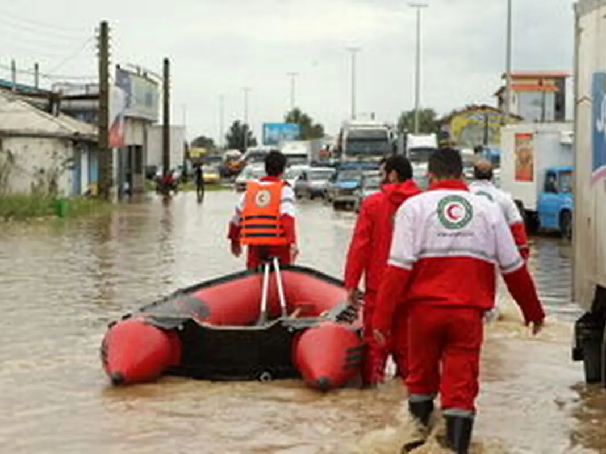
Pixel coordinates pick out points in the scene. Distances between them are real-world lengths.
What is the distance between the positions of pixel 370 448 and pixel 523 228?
3889 millimetres

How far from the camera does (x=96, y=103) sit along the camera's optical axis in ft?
196

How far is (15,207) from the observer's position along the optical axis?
36.1m

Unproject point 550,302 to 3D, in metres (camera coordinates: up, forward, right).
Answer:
(-0.95, 17.03, 3.13)

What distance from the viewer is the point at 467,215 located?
743 centimetres

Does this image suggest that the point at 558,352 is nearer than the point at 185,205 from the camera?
Yes

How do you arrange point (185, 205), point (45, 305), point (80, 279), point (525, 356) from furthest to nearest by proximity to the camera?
point (185, 205), point (80, 279), point (45, 305), point (525, 356)

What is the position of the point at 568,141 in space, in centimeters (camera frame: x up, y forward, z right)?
(202, 3175, 626)

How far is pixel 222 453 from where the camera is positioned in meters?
8.31

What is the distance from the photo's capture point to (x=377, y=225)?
9.52 metres

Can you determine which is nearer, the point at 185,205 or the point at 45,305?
the point at 45,305

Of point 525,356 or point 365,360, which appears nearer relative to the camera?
point 365,360

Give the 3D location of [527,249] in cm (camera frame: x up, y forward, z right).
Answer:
(-20, 1149, 192)

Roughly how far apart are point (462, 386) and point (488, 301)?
1.59 feet

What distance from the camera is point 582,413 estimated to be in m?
9.56

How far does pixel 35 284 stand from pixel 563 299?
286 inches

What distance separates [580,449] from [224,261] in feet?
49.1

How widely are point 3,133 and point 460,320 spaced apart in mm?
37567

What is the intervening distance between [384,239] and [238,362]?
1.78 m

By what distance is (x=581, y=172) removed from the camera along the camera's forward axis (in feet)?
33.2

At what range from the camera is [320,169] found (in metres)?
57.4

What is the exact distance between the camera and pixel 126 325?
34.3ft

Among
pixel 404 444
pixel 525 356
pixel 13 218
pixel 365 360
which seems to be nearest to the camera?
pixel 404 444
